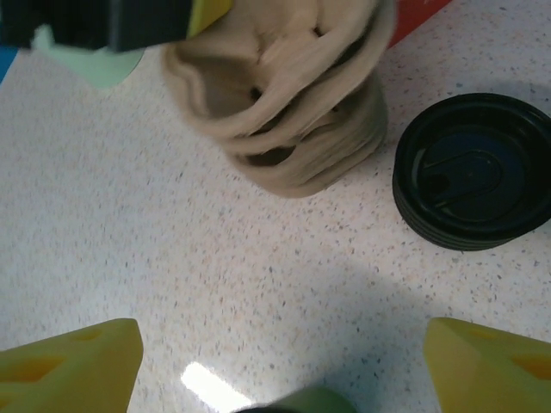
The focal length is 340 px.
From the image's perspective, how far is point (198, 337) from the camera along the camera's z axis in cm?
28.8

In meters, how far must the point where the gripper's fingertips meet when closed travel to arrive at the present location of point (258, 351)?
0.191

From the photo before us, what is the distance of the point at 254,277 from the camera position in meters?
0.283

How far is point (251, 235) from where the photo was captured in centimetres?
29.3

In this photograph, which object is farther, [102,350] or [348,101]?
[348,101]

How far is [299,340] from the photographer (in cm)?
25.8

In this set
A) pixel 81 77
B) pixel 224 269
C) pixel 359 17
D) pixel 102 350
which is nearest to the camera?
pixel 102 350

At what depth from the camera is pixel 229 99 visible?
170mm

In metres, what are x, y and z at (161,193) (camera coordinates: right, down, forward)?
(-0.116, -0.017, 0.340)

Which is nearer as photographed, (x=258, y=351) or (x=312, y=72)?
(x=312, y=72)

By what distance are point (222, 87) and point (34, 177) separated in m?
0.373

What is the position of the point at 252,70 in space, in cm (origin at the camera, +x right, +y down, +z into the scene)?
(-1.4, -8.2, 19.9)

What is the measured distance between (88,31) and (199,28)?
0.047m

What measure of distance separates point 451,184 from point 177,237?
236mm

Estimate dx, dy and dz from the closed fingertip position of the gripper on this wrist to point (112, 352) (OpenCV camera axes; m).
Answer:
(-0.040, -0.001, -0.015)

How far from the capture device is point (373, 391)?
0.231 meters

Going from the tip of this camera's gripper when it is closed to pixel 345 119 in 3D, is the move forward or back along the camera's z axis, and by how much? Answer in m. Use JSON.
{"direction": "forward", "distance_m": 0.086}

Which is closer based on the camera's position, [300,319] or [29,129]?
[300,319]

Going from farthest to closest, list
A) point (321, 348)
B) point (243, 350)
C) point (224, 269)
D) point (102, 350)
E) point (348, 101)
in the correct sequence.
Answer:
1. point (224, 269)
2. point (243, 350)
3. point (321, 348)
4. point (348, 101)
5. point (102, 350)

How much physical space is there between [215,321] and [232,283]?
0.035 m

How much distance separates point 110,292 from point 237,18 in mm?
280

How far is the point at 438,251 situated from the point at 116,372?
219 mm

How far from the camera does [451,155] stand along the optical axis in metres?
0.211

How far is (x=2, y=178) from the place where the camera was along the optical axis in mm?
445

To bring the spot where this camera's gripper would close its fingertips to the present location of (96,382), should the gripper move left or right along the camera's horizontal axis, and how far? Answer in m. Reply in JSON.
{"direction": "left", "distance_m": 0.040}

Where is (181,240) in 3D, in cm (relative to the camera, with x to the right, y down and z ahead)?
(-9.0, 2.9, 31.8)

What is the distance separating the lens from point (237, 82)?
0.618ft
